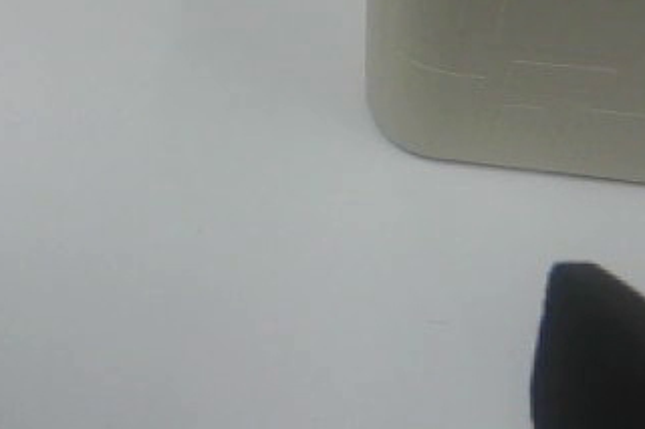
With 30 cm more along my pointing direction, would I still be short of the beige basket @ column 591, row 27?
No.
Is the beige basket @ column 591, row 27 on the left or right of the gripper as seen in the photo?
Right, as far as I can tell.
